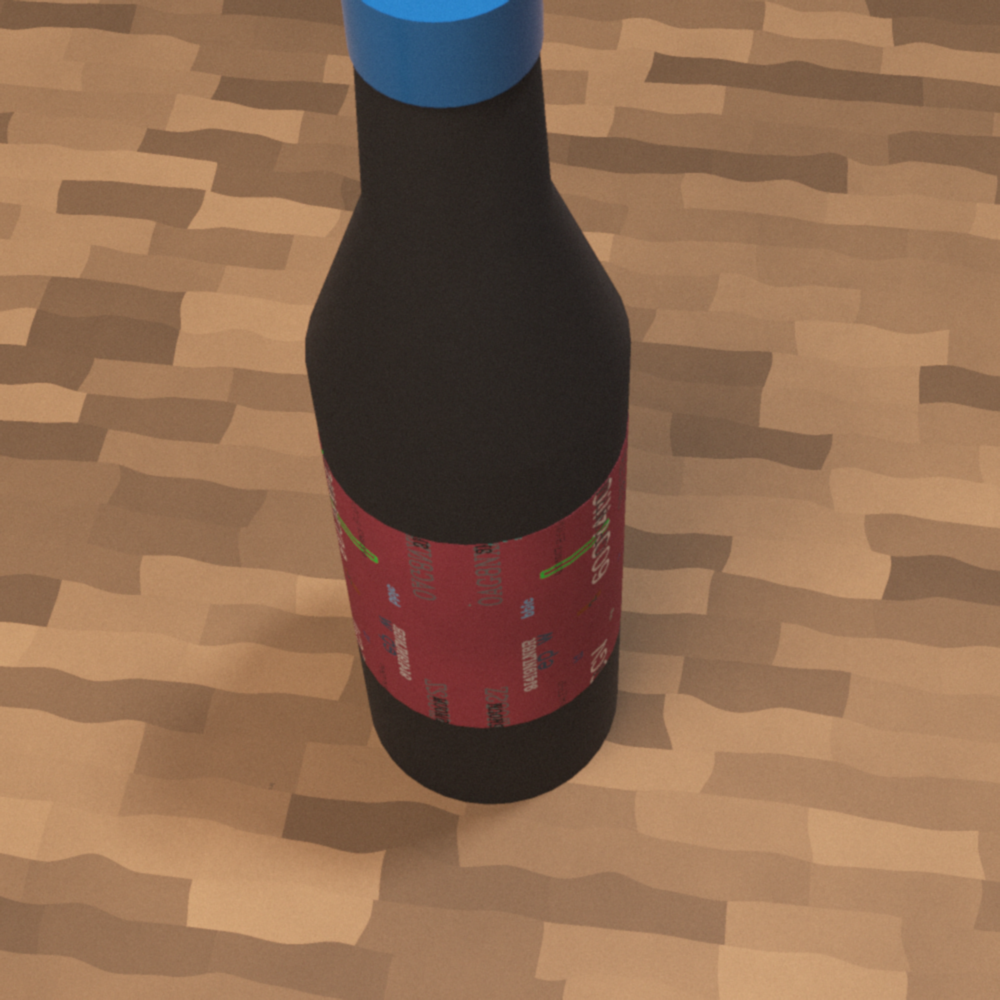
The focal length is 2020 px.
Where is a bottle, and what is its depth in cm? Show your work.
Location: (472, 411)
Edge pixels: (313, 402), (628, 402)
Size in pixels = 628 - 313 = 315 px
True size: about 5.7 cm
Distance = focal length * true size / size in pixels = 2020 * 5.7 / 315 = 36.6 cm
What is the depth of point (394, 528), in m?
0.376
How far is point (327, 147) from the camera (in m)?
0.584
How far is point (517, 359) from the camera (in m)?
0.342
